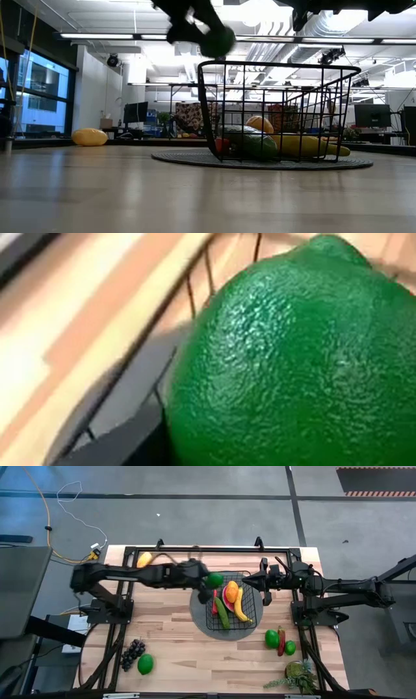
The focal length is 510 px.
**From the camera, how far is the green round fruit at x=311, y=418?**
8.1 cm.

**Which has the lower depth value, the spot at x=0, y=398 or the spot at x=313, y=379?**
The spot at x=313, y=379.

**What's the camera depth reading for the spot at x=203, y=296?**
43.8 cm.

